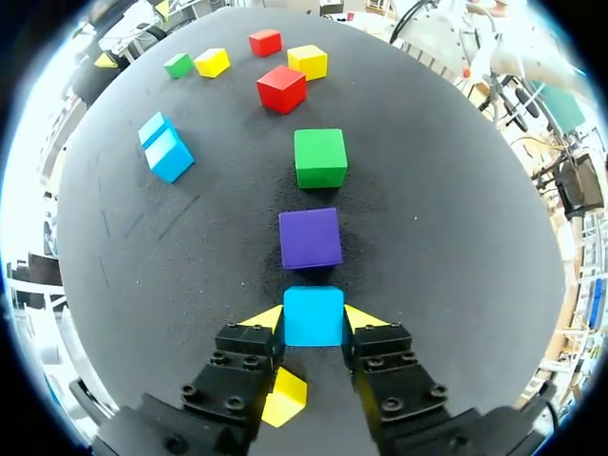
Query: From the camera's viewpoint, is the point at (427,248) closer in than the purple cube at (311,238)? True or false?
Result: false
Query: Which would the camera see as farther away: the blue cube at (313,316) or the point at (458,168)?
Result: The point at (458,168) is farther.
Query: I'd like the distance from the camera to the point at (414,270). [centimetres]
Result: I'd say 12.8 cm.
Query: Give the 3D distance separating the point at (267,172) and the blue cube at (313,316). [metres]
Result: ~0.104 m
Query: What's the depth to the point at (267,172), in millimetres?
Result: The depth is 141 mm.
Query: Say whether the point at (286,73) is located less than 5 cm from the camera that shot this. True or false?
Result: false
